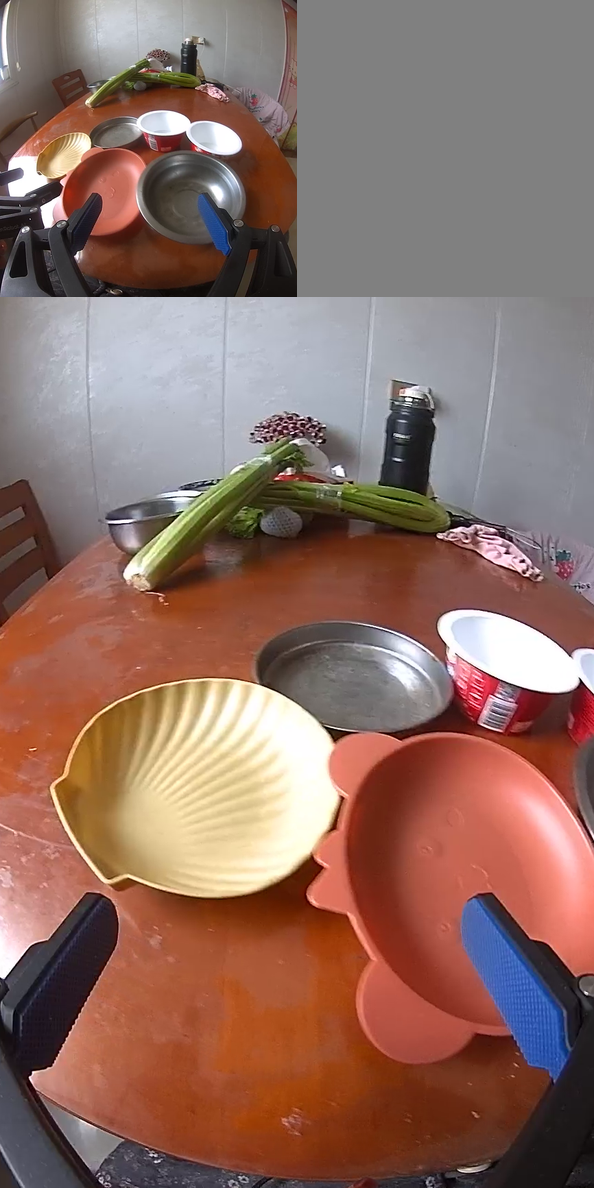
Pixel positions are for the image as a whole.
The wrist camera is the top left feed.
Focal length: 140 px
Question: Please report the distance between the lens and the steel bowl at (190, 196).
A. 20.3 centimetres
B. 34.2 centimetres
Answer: A.

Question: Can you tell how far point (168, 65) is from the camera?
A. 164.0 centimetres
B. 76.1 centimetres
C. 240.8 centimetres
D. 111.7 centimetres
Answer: D.

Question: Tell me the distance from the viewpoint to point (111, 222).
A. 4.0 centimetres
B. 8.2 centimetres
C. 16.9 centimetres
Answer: C.

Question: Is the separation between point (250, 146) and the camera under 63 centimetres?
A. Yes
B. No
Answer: A.

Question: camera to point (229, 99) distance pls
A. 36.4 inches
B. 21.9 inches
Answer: B.

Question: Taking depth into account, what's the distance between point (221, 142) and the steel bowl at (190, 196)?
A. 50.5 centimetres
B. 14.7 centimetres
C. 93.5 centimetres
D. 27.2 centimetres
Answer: B.

